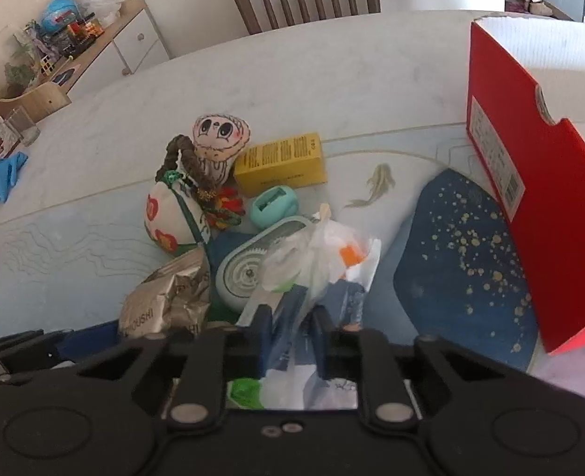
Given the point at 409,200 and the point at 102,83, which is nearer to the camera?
the point at 409,200

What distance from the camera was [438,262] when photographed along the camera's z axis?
223mm

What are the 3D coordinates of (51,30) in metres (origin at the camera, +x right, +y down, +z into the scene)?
(-0.819, -0.696, 0.802)

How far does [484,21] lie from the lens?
0.19 meters

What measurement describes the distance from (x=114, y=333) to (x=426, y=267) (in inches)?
8.30

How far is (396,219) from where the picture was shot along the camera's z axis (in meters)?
0.25

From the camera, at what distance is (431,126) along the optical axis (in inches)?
11.58

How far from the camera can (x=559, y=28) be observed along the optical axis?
18.0 centimetres

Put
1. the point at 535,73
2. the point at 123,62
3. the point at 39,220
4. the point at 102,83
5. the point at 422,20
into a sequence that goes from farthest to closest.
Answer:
1. the point at 123,62
2. the point at 102,83
3. the point at 422,20
4. the point at 39,220
5. the point at 535,73

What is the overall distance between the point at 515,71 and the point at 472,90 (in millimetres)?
82

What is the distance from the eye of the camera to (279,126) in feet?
1.13

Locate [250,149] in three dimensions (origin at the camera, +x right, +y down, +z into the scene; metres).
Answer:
(-0.035, -0.074, 0.285)

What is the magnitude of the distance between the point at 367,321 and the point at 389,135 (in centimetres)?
17.5

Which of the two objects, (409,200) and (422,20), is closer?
(409,200)

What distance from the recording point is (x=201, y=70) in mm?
477

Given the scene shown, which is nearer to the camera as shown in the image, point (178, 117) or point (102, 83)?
point (178, 117)

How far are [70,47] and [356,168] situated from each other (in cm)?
104.3

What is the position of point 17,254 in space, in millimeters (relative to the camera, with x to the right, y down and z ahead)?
(-371, 24, 360)

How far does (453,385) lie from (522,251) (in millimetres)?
184

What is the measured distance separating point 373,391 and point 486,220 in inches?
8.35

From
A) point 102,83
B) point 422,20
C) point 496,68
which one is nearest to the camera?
point 496,68

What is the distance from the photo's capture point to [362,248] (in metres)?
0.18

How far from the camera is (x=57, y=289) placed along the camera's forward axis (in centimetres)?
30.2
